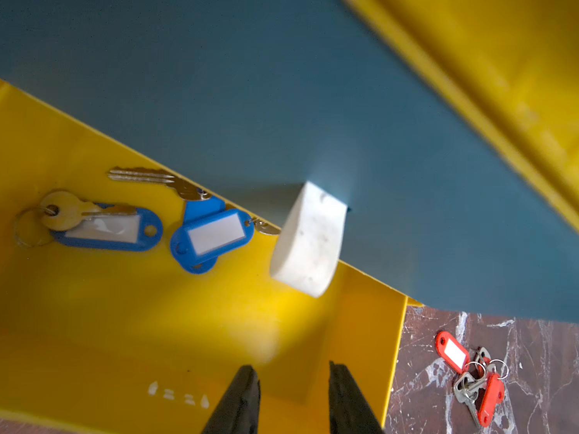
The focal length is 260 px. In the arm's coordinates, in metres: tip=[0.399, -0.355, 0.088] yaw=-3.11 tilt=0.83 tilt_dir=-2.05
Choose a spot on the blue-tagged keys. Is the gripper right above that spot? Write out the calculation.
Blue-tagged keys: at (212, 238)
Spot straight below the gripper: (238, 347)
Error right in the image ≈ -0.020 m
Error up in the image ≈ 0.059 m
Image right, in the arm's axes = (cos(yaw), sin(yaw)) = (cos(-3.11), sin(-3.11)) = (-1.000, -0.032)
Image up, in the arm's axes = (-sin(yaw), cos(yaw)) = (0.032, -1.000)
Move = error right · image right + error up · image up = -0.020 · (-1.000, -0.032) + 0.059 · (0.032, -1.000) = (0.022, -0.058) m
Target = tip + move = (0.399, -0.355) + (0.022, -0.058) = (0.421, -0.413) m
Length of the move = √(0.022² + (-0.058)²) = 0.062 m
Lined up (within 0.02 m)? 0.062 ≥ 0.02, so no
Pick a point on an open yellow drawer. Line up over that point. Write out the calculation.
Open yellow drawer: at (83, 314)
Spot straight below the gripper: (238, 347)
Error right in the image ≈ -0.077 m
Error up in the image ≈ 0.020 m
Image right, in the arm's axes = (cos(yaw), sin(yaw)) = (cos(-3.11), sin(-3.11)) = (-1.000, -0.032)
Image up, in the arm's axes = (-sin(yaw), cos(yaw)) = (0.032, -1.000)
Move = error right · image right + error up · image up = -0.077 · (-1.000, -0.032) + 0.020 · (0.032, -1.000) = (0.078, -0.018) m
Target = tip + move = (0.399, -0.355) + (0.078, -0.018) = (0.477, -0.373) m
Length of the move = √(0.078² + (-0.018)²) = 0.080 m
Already lined up (within 0.02 m)? 0.080 ≥ 0.02, so no
